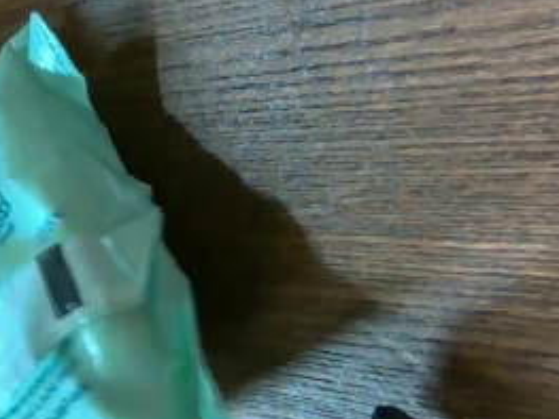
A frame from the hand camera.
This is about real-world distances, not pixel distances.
<question>The spot at x=18, y=211 from the spot at x=455, y=288, distance? Tell me briefly.</question>
<answer>That's roughly 65 millimetres.</answer>
<question>Distance, the spot at x=183, y=218 to the spot at x=311, y=30? Tell me briefly.</question>
<answer>Just about 40 millimetres.</answer>
<question>depth from camera for the spot at x=311, y=30
Tell me briefly.</question>
<answer>I'd estimate 104 millimetres.</answer>
<question>Need depth of the spot at x=264, y=290 from the camera. Tell me briefly.</question>
<answer>Roughly 118 millimetres from the viewpoint.</answer>
<question>Camera-to-spot at x=183, y=218 range? Tell me briefly.</question>
<answer>Around 122 millimetres.</answer>
<question>What's the spatial distance between the spot at x=264, y=290 and the spot at x=185, y=3? Tell me briefly.</question>
<answer>Just about 49 millimetres.</answer>
<question>From where this photo was taken, how far away is the spot at x=455, y=288? Tell me briefly.</question>
<answer>That's 103 millimetres.</answer>
<question>What is the depth value of the spot at x=18, y=211? Tell me briefly.</question>
<answer>Close to 100 millimetres.</answer>
